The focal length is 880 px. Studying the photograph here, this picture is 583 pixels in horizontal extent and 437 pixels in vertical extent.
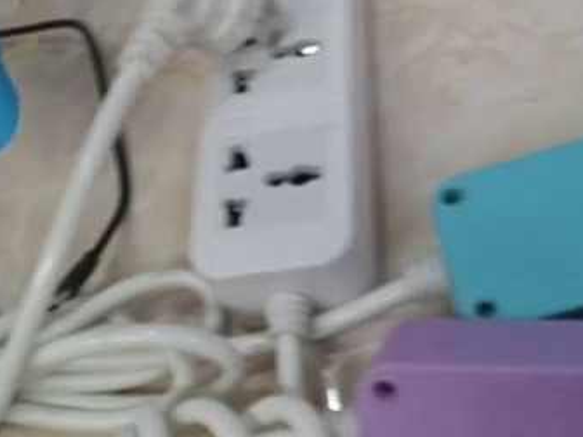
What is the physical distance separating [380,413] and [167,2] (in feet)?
0.439

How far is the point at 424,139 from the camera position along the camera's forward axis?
0.297m

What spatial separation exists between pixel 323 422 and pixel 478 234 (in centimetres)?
6.8

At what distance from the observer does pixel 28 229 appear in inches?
12.95

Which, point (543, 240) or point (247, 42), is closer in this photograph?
point (543, 240)

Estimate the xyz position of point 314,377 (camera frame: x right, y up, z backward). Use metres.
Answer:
(0.007, -0.047, -0.262)

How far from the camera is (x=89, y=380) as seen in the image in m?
0.272

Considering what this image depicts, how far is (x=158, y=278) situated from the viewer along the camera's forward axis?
28.4cm

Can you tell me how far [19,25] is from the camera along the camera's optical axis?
0.382m

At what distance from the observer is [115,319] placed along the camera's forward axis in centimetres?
28.7

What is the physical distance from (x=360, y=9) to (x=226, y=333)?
0.403 ft

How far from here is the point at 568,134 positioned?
0.282m

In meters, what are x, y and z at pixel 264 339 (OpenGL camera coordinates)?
(-0.008, -0.036, -0.265)

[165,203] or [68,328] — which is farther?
[165,203]

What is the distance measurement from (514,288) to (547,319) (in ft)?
0.040

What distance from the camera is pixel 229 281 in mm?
254

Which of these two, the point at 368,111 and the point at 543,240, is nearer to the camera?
the point at 543,240

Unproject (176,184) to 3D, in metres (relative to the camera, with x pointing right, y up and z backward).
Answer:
(-0.041, 0.012, -0.318)

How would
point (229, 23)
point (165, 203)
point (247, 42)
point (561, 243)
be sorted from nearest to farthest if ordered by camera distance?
point (561, 243)
point (229, 23)
point (247, 42)
point (165, 203)

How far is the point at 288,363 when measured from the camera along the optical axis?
9.95 inches

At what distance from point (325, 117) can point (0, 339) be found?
0.413 feet

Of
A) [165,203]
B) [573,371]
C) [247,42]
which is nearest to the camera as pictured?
[573,371]

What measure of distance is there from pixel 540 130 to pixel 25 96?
20.8 centimetres
